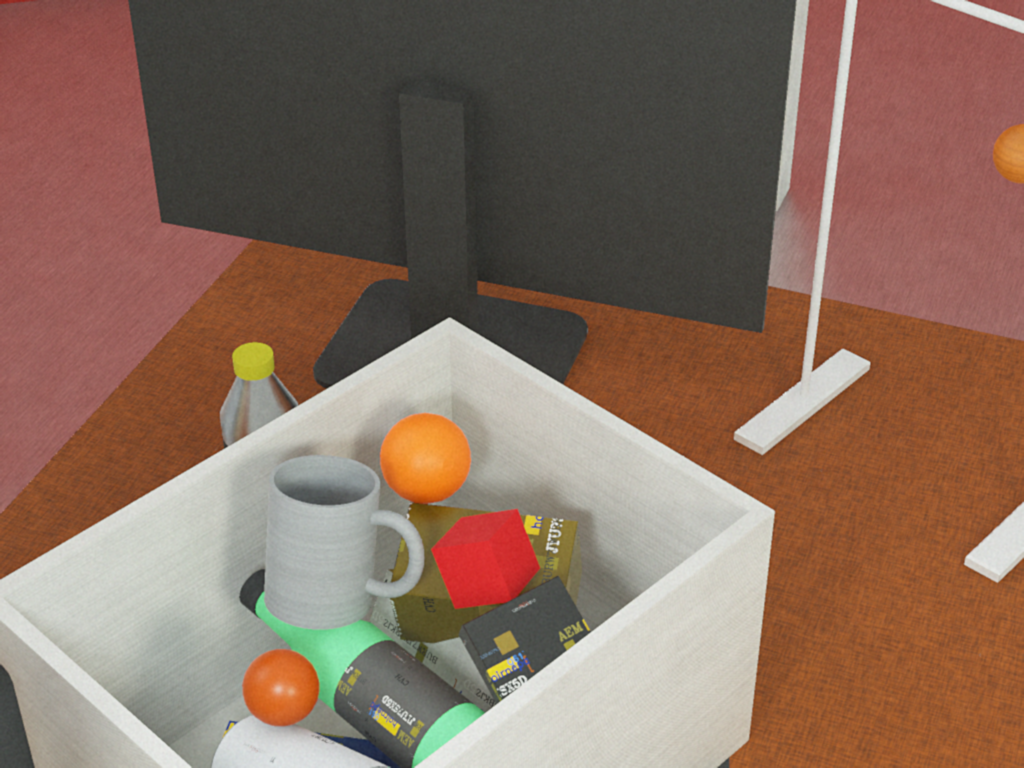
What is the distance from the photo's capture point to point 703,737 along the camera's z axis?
1.232 meters

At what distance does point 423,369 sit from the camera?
1.308m

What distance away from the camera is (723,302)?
4.976 feet

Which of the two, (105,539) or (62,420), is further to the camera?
(62,420)

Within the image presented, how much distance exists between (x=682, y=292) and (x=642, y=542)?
331 millimetres

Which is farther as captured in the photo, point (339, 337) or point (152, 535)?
point (339, 337)

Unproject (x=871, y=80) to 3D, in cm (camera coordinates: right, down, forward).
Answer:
(68.9, -58.2, 347.0)

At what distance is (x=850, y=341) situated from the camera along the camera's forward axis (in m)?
1.663

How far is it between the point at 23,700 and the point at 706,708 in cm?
44.4

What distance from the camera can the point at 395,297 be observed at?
5.591ft

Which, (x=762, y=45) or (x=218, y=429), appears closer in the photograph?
(x=762, y=45)

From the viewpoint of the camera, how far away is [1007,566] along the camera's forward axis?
4.640 ft

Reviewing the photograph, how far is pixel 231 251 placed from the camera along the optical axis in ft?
9.913

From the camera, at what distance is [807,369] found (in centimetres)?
156.0

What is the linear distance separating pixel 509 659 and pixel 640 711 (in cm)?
9.0

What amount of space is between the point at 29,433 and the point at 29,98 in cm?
101.6

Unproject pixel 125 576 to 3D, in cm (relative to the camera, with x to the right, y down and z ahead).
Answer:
(-25.1, 12.5, 117.4)
